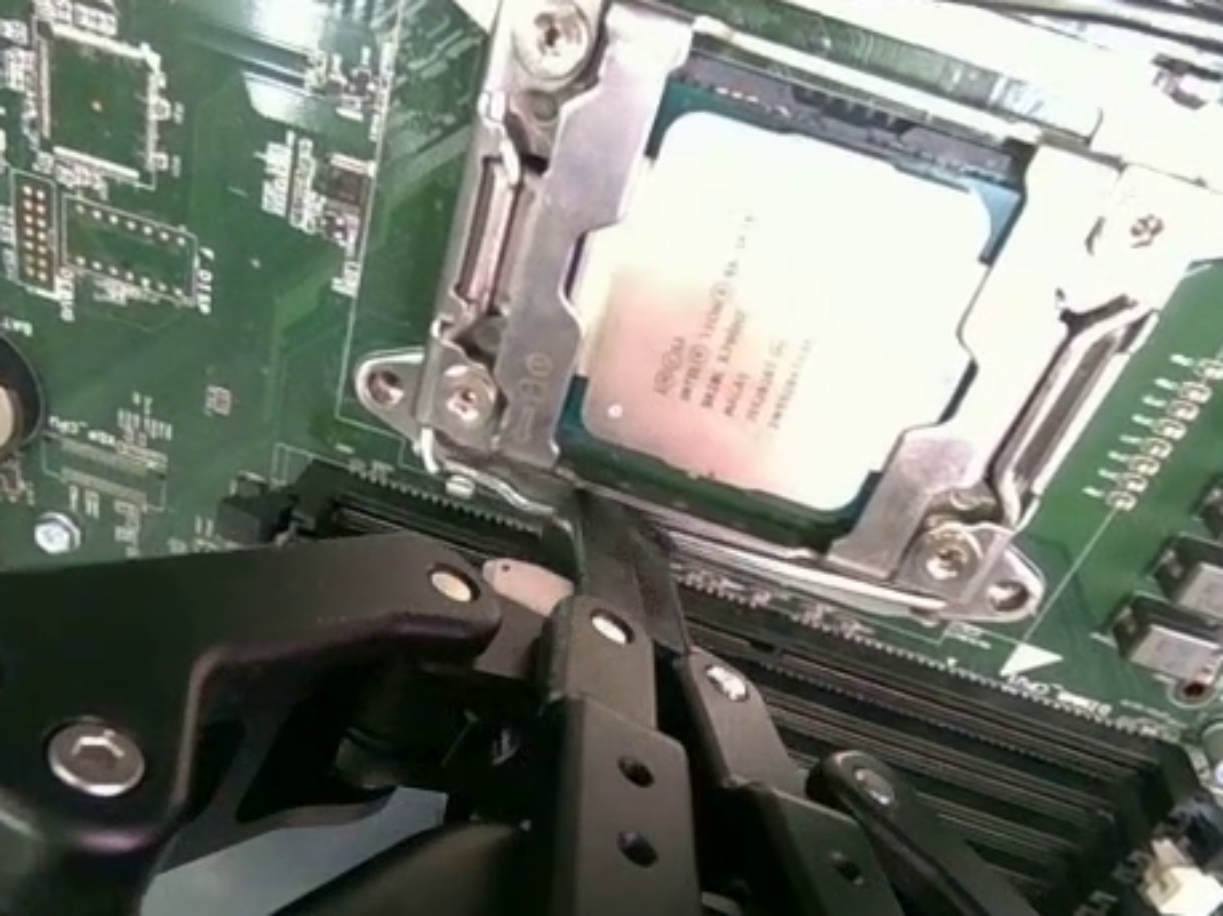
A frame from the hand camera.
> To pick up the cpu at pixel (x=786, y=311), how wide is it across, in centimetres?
4.6 cm
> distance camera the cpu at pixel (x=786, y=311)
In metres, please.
0.129 m
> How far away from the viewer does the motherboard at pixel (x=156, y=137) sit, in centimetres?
14.1 cm
